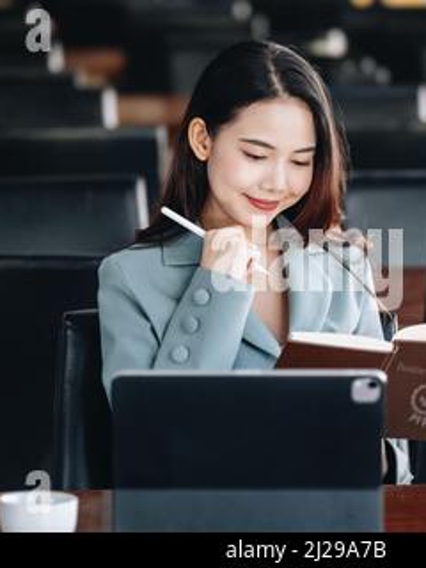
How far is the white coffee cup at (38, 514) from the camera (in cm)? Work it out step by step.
Opposite edges: (0, 511), (78, 511)
Actual span ≈ 7.2 cm
Apparent span = 78 − 0 = 78 px
Focal length ≈ 3380 px
Depth = focal length × actual span / apparent span = 3380 × 7.2 / 78 = 312.0 cm
